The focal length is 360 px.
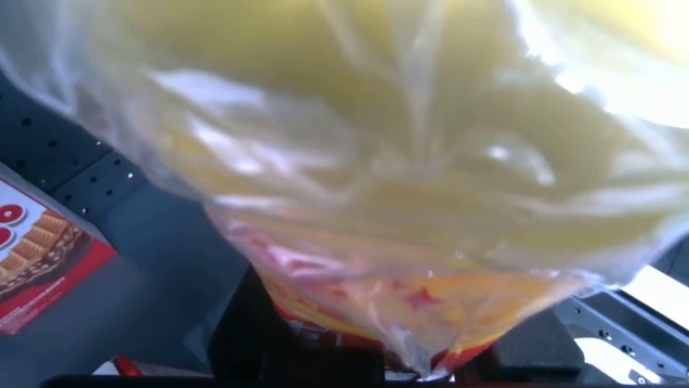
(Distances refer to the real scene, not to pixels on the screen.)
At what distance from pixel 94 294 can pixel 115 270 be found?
0.079 feet

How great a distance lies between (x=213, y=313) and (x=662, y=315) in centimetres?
51.0

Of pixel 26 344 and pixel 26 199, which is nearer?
pixel 26 199

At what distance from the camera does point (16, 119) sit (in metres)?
0.255

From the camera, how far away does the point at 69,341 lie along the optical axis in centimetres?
28.8

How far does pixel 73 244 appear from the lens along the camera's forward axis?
0.284 m

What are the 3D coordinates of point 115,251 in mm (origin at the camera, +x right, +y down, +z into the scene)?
(-210, 53, 325)

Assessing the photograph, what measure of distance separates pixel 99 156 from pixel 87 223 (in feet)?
0.200

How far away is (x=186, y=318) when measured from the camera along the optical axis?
29.9 centimetres

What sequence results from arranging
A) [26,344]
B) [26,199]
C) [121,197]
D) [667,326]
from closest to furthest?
[26,199], [26,344], [121,197], [667,326]

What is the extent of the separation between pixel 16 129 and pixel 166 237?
136 millimetres

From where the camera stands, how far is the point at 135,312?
30.0 centimetres

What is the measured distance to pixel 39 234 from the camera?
0.848 feet

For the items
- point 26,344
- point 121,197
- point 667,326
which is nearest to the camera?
point 26,344

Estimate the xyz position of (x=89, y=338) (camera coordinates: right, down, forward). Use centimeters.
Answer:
(-20.9, 11.8, 28.9)

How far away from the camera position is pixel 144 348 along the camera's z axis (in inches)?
11.25

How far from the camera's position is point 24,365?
27.9 cm

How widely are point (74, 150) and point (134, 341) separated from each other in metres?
0.166

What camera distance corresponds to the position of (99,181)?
12.86 inches

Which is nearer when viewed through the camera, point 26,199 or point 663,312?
point 26,199

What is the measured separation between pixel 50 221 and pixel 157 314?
107mm

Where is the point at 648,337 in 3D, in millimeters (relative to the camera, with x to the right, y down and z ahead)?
(367, 174, 431)
